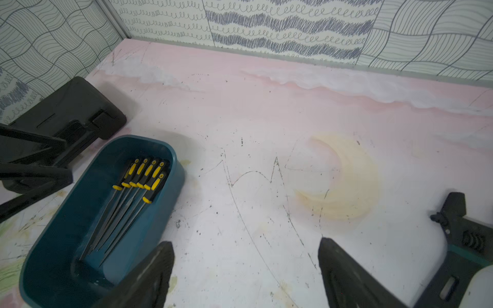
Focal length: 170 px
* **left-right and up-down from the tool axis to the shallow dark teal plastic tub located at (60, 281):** left 11.2 inches, down 7.8 inches
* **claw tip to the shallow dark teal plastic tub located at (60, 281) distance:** 14.1 inches
